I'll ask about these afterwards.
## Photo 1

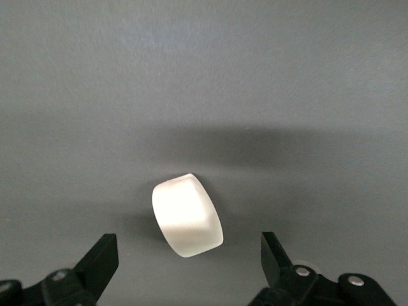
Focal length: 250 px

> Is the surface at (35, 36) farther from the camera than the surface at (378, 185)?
no
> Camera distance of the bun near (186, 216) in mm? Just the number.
170
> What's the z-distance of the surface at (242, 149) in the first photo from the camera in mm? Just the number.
190
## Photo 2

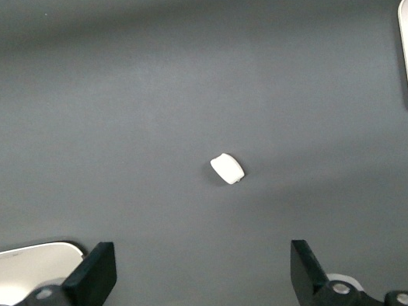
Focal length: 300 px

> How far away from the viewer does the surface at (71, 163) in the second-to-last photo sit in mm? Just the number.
193
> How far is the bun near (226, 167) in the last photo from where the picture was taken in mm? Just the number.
549
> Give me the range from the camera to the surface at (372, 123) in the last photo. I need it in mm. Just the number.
537
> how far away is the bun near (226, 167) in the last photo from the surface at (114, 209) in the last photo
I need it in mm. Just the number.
234
